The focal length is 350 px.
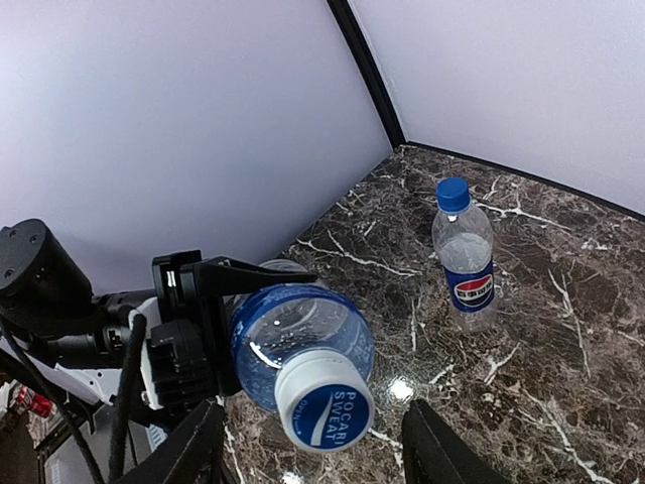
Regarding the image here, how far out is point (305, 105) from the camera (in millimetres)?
685

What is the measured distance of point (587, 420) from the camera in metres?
0.269

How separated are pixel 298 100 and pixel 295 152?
0.367 ft

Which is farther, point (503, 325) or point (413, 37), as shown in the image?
point (413, 37)

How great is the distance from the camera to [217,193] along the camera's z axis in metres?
0.651

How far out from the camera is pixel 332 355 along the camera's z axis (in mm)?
114

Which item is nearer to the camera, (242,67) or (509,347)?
(509,347)

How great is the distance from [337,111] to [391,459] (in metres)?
0.673

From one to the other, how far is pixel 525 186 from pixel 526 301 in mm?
242

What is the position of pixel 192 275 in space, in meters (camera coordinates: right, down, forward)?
(-0.071, 0.019, 0.195)

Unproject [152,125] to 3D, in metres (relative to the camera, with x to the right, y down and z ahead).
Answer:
(-0.280, -0.204, 0.535)

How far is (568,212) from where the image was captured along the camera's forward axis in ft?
1.500

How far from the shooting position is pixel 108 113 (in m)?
0.483

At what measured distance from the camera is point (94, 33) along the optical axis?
0.414 meters

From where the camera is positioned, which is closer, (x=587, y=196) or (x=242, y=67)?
(x=587, y=196)

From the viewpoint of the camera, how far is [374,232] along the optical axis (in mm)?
638

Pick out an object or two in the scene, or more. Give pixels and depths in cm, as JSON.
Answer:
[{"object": "cap", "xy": [324, 413], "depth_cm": 9.6}, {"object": "capped Pepsi bottle", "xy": [467, 256], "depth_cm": 31.6}, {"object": "Pocari bottle", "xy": [298, 338], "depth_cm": 14.2}, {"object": "table", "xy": [564, 333], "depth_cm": 35.1}]

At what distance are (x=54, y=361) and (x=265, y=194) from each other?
54.7 cm
